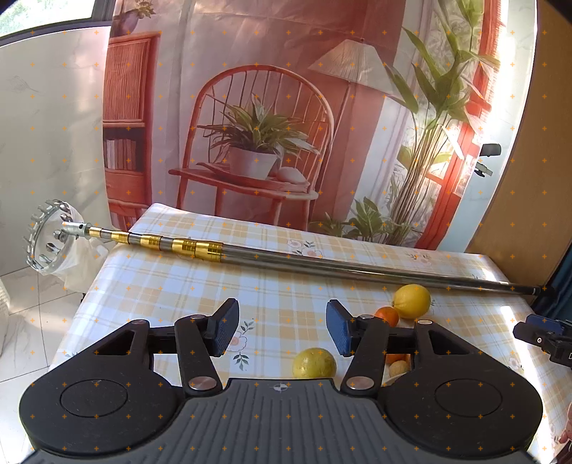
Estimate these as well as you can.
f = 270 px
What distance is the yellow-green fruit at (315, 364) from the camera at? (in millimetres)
244

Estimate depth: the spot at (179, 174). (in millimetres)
767

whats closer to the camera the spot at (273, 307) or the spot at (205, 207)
spot at (273, 307)

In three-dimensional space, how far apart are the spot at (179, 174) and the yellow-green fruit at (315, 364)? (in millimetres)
709

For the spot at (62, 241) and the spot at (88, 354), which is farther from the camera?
spot at (62, 241)

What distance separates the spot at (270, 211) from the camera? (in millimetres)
832

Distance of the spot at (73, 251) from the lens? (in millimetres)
392

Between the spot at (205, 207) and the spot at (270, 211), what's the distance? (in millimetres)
210

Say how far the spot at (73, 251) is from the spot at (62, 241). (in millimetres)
35

